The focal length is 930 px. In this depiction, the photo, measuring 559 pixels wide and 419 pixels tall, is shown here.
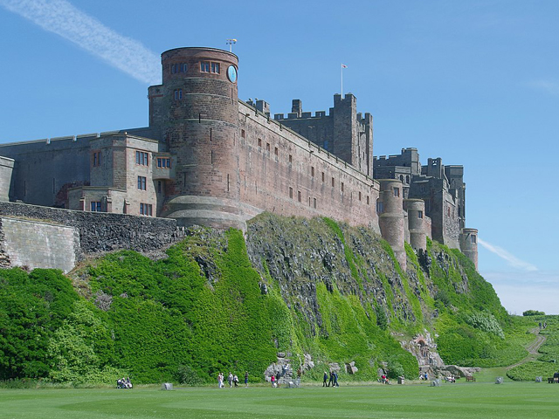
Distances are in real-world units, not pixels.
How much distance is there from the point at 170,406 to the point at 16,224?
85.1 feet

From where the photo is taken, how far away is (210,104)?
240 ft

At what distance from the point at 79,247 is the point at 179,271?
7334mm

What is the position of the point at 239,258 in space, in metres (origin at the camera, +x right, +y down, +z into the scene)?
(-3.07, 3.82, 71.81)

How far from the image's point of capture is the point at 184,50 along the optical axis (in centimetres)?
7325

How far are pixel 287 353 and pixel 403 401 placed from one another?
2379 cm

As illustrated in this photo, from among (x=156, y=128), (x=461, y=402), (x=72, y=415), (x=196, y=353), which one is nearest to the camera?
(x=72, y=415)

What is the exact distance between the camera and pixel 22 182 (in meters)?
77.2

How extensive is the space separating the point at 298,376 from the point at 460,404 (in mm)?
25792

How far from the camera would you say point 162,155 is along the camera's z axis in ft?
238

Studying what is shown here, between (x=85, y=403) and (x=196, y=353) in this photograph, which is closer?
(x=85, y=403)

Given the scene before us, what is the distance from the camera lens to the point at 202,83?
240 ft

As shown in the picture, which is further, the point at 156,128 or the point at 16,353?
the point at 156,128

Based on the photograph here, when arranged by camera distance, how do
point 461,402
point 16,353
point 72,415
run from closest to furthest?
point 72,415 → point 461,402 → point 16,353

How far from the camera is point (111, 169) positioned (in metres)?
70.1

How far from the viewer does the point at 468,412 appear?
37844 mm

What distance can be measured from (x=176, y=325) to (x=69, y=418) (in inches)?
1222

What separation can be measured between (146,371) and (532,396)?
24.0m

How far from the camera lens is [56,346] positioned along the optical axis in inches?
2179

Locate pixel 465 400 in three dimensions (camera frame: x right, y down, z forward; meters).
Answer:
(9.59, 9.81, 47.75)

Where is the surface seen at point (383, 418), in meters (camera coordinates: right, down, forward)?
(3.83, 7.68, 34.09)

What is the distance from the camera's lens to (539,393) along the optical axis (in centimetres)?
5641

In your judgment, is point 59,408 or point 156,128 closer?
point 59,408
